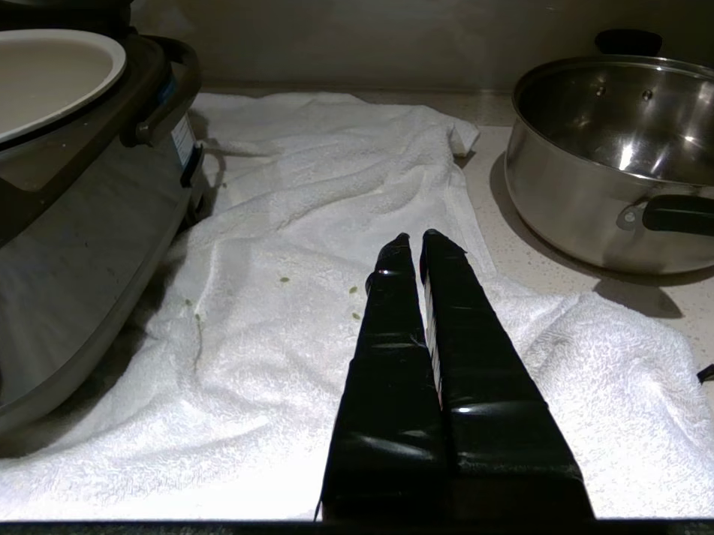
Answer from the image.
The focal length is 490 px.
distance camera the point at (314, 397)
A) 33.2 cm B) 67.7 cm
A
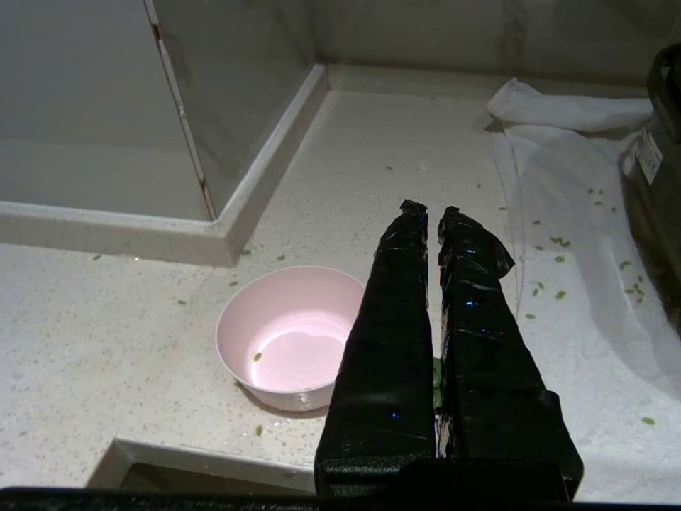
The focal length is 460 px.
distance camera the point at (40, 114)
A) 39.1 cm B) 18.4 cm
A
